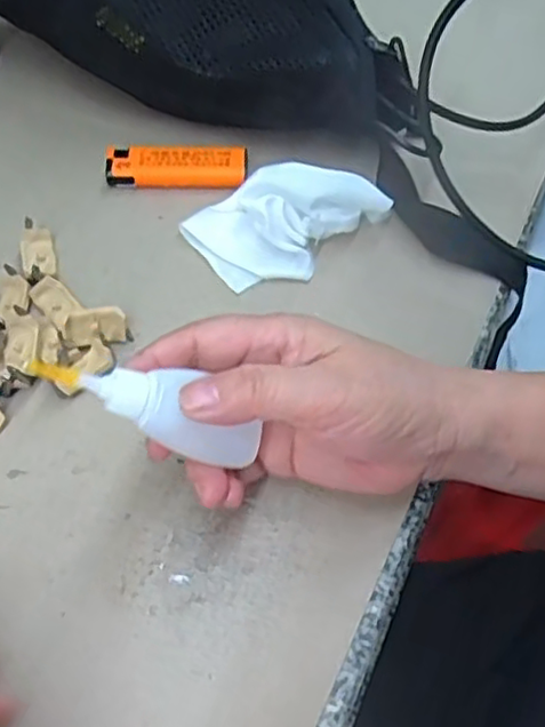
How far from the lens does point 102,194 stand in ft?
1.42

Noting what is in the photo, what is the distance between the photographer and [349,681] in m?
0.29

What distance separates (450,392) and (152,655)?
0.539ft

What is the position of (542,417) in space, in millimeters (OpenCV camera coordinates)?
(111, 23, 300)

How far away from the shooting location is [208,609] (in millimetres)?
303

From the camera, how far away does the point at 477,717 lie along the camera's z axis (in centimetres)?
33.5

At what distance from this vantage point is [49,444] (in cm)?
34.5

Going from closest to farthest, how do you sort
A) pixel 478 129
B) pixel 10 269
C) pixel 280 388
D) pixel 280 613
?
1. pixel 280 388
2. pixel 280 613
3. pixel 10 269
4. pixel 478 129

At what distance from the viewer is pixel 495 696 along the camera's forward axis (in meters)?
0.33

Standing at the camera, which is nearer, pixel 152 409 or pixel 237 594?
pixel 152 409

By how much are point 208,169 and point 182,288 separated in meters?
0.08

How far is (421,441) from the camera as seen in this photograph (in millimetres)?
282

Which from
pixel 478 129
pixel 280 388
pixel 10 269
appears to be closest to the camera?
pixel 280 388

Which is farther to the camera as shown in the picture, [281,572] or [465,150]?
[465,150]

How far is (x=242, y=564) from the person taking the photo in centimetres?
31.4

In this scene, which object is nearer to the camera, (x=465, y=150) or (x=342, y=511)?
(x=342, y=511)

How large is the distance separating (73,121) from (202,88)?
93mm

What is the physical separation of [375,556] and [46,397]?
176 millimetres

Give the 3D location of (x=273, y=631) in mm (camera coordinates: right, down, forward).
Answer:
(1, 114, 299)

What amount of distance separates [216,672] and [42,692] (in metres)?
0.07

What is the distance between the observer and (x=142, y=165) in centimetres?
42.9

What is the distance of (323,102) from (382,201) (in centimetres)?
6.3

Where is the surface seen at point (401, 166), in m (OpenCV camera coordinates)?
(0.071, -0.107, 0.417)
